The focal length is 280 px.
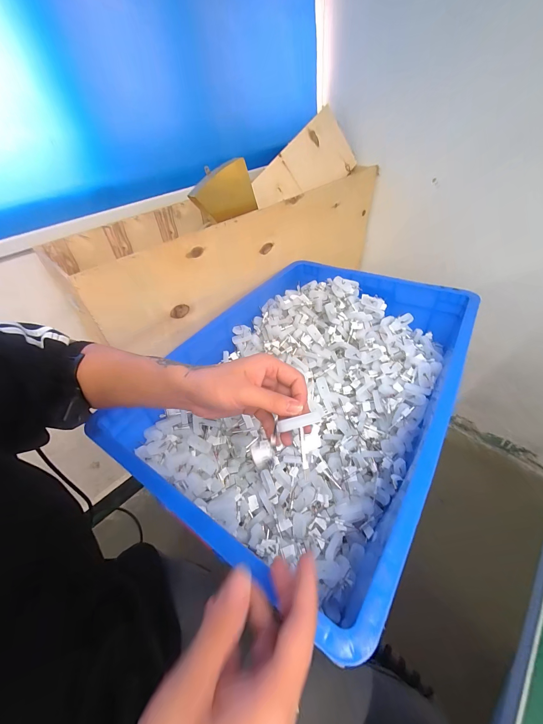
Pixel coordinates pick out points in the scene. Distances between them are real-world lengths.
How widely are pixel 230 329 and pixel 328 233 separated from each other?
444 millimetres

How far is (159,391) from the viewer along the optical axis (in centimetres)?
30.1

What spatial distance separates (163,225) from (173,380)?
47.5cm

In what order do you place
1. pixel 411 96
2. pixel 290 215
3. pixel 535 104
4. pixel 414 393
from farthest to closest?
pixel 411 96
pixel 535 104
pixel 290 215
pixel 414 393

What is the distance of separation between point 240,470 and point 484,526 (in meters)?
0.97

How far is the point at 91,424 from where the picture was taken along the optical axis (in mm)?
377

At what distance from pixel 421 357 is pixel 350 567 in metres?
0.35

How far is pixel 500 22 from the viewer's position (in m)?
0.70

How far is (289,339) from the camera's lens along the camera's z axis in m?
0.58

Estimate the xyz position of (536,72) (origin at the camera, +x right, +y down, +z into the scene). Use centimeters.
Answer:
(66.2, -72.2, 69.2)

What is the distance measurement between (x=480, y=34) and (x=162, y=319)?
1.10 meters

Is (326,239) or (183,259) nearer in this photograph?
(183,259)

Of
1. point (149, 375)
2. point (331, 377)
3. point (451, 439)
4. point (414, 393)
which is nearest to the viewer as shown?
point (149, 375)

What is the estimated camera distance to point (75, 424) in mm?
304

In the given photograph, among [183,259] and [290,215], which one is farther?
[290,215]

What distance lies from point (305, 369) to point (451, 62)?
3.238 ft

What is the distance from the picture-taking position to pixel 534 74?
2.279 ft

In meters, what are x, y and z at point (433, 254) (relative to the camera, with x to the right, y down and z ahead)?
(0.541, -0.360, 0.925)

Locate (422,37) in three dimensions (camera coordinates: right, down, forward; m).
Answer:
(0.416, -0.898, 0.766)

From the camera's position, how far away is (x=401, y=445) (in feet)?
1.56

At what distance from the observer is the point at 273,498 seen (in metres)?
0.45

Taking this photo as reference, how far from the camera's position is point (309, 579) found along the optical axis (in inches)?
7.32

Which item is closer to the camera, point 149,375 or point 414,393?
point 149,375
